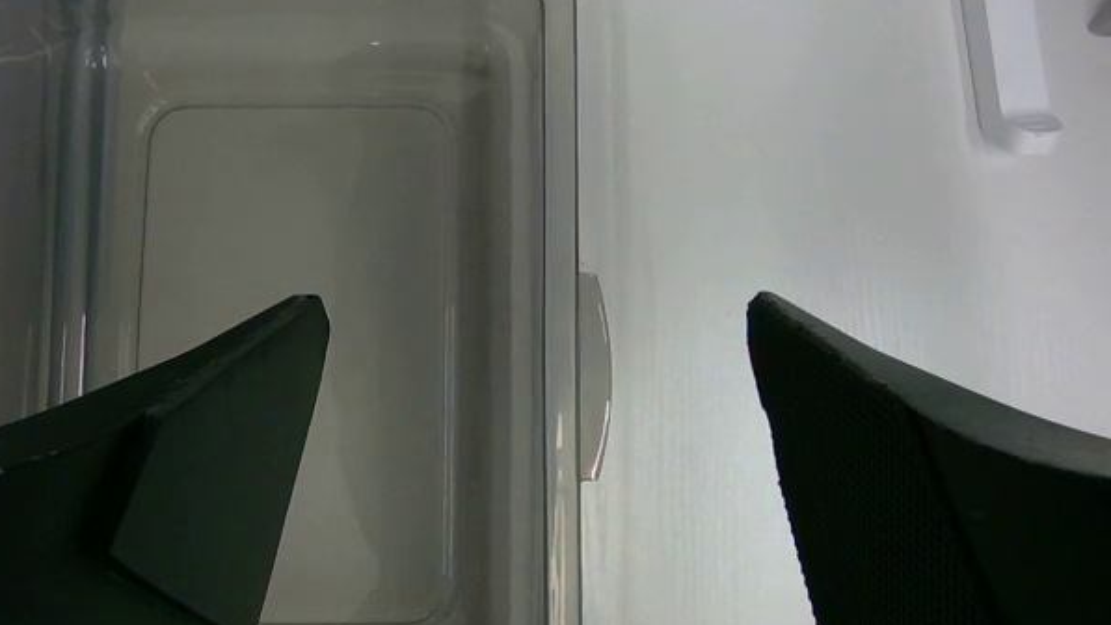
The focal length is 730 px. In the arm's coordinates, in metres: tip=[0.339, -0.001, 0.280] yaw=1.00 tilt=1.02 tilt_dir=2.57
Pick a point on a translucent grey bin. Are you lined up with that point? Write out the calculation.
Translucent grey bin: at (190, 123)
Spot straight below the gripper: (529, 323)
Offset right in the picture ≈ -0.198 m
Offset up in the picture ≈ 0.114 m
Picture right, in the arm's axes = (cos(yaw), sin(yaw)) = (cos(1.00), sin(1.00)) = (0.540, 0.841)
Picture up, in the arm's axes = (-sin(yaw), cos(yaw)) = (-0.841, 0.540)
Move = offset right × picture right + offset up × picture up = -0.198 × (0.540, 0.841) + 0.114 × (-0.841, 0.540) = (-0.203, -0.105) m
Goal = tip + move = (0.339, -0.001) + (-0.203, -0.105) = (0.136, -0.106) m
Distance to move = √((-0.203)² + (-0.105)²) = 0.229 m
Lined up (within 0.02 m)? 0.229 ≥ 0.02, so no
